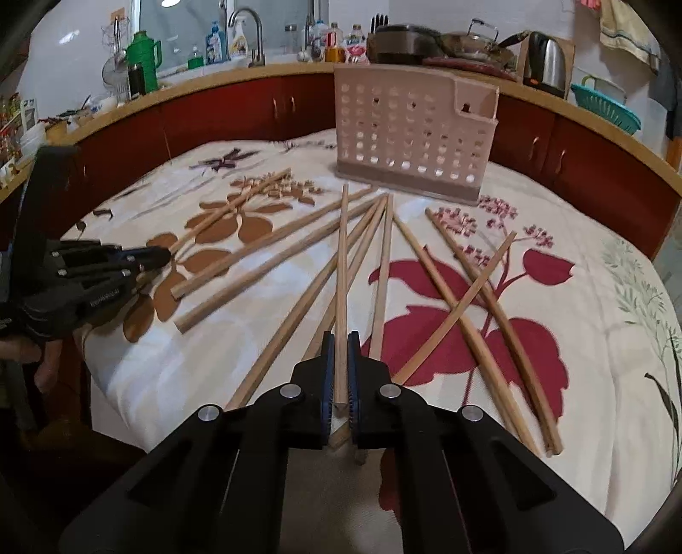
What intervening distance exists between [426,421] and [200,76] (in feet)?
4.84

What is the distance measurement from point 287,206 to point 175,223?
0.13 metres

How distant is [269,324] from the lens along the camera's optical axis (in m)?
0.16

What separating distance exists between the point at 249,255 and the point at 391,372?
145 millimetres

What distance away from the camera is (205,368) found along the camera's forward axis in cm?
13.4

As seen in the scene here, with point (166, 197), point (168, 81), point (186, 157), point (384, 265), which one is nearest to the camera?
point (384, 265)

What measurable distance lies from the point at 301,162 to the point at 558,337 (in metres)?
0.38

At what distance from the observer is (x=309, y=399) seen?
0.08 m

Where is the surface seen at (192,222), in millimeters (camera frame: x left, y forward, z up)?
(165, 252, 57)

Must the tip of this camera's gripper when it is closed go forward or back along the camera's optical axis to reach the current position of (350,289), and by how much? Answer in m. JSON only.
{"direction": "forward", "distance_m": 0.050}

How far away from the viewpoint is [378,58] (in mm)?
869

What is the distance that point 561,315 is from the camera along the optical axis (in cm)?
15.5

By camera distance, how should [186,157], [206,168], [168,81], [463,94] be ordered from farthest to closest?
[168,81] > [186,157] > [206,168] > [463,94]

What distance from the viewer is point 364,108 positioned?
0.802ft

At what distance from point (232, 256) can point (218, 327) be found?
0.221ft

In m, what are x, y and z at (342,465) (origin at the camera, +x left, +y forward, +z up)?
(0.000, 0.099, -0.089)

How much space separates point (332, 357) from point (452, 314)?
9.1cm

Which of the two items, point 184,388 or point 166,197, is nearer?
point 184,388

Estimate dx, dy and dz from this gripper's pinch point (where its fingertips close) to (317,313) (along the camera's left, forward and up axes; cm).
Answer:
(1.6, 3.5, 1.2)

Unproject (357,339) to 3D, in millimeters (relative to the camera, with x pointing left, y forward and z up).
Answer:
(-7, 116, -29)

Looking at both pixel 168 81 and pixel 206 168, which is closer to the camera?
pixel 206 168

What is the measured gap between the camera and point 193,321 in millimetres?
156

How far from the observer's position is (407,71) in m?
0.20

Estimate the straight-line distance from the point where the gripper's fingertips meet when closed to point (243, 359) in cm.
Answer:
6.1

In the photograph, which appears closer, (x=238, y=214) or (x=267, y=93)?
(x=238, y=214)

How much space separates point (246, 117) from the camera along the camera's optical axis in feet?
2.29

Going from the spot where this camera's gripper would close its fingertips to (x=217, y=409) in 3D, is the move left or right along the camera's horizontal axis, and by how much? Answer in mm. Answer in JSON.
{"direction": "left", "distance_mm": 39}
